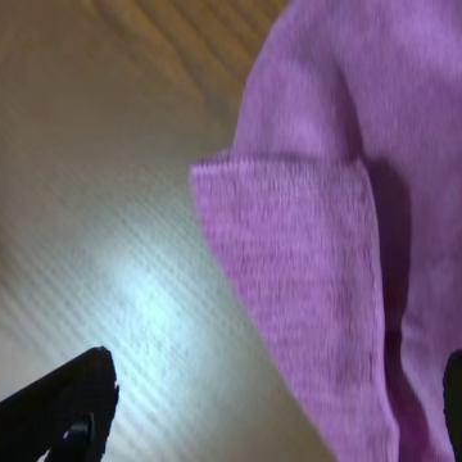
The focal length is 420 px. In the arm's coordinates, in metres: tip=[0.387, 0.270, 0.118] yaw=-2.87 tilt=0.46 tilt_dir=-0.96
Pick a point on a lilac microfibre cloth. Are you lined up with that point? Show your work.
Lilac microfibre cloth: pixel (442, 193)
Going straight down, the gripper lands at: (314, 298)
Error right in the image: about 0.062 m
Error up in the image: about 0.054 m
Image right, in the arm's axes = (cos(yaw), sin(yaw)) = (cos(-2.87), sin(-2.87)) = (-0.963, -0.268)
Image up, in the arm's axes = (-sin(yaw), cos(yaw)) = (0.268, -0.963)
Move = error right * image right + error up * image up = 0.062 * (-0.963, -0.268) + 0.054 * (0.268, -0.963) = (-0.045, -0.069) m
Goal = tip + move = (0.387, 0.270) + (-0.045, -0.069) = (0.342, 0.201) m
Distance to move = sqrt((-0.045)^2 + (-0.069)^2) = 0.082 m
Lined up (within 0.02 m)? 0.082 >= 0.02, so no
